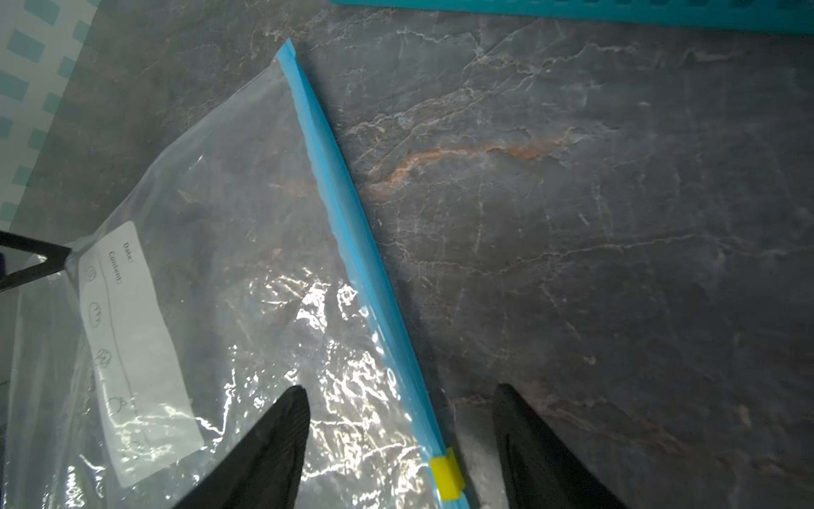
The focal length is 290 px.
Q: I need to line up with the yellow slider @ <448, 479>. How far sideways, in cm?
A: right: 2.0 cm
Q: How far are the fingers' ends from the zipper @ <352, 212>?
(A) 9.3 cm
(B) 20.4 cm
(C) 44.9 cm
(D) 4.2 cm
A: A
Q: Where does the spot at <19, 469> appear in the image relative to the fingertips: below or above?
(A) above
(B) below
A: B
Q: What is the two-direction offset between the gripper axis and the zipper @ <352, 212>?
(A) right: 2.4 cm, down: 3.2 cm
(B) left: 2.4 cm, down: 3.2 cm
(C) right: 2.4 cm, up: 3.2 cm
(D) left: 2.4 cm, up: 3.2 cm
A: D
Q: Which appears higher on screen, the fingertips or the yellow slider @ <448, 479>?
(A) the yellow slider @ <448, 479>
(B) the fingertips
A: B
